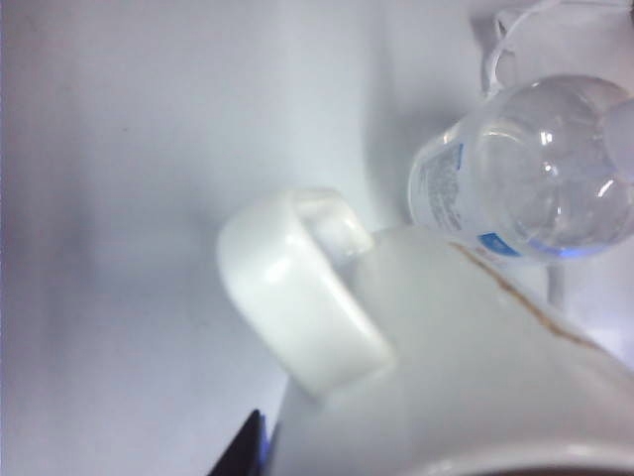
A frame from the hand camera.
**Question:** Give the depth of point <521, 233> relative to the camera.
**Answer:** Approximately 0.21 metres

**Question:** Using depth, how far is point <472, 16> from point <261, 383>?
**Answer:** Approximately 0.26 metres

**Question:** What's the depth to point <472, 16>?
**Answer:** Approximately 0.29 metres

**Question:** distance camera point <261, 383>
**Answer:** Approximately 0.23 metres

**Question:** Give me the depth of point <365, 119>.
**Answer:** Approximately 0.26 metres

